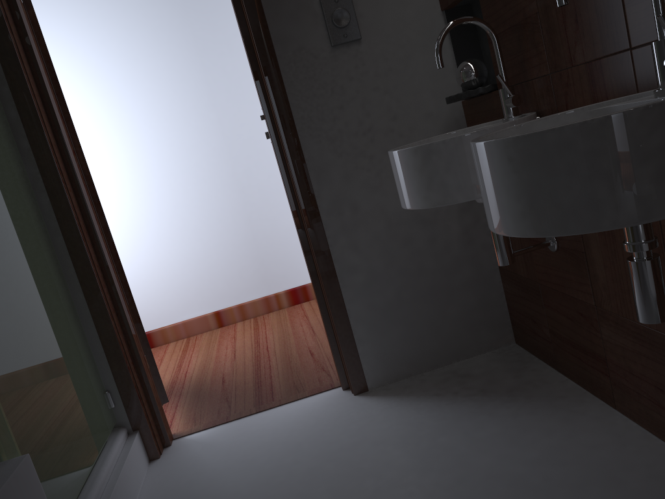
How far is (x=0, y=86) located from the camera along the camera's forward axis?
186cm

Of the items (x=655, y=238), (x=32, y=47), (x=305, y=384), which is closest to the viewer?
(x=655, y=238)

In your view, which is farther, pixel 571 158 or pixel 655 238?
pixel 655 238

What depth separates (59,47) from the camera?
10.9 feet

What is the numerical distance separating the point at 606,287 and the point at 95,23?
311 centimetres

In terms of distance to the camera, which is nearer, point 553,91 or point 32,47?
point 553,91

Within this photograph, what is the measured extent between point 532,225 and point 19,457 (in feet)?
3.88

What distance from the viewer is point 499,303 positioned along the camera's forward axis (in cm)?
222

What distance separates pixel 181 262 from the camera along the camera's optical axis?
11.8 feet

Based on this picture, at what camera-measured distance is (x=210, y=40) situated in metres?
3.43

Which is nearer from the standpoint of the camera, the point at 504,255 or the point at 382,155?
the point at 504,255

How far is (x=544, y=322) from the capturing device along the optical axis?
1.93m

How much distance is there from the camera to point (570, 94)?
4.62 feet

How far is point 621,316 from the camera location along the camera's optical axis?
147cm

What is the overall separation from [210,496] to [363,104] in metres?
1.39

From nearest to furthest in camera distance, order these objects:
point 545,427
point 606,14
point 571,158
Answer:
point 571,158 → point 606,14 → point 545,427

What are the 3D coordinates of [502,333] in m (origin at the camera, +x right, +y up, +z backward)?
(0.66, -0.33, -2.24)

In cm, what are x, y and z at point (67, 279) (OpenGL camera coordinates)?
(-91, -10, -198)

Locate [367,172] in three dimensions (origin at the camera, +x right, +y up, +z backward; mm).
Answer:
(128, 277, -2076)

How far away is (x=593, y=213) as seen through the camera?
85 centimetres

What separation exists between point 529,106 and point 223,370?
193cm

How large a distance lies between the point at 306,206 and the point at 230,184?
1.62 meters

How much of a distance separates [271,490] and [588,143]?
1.35 m
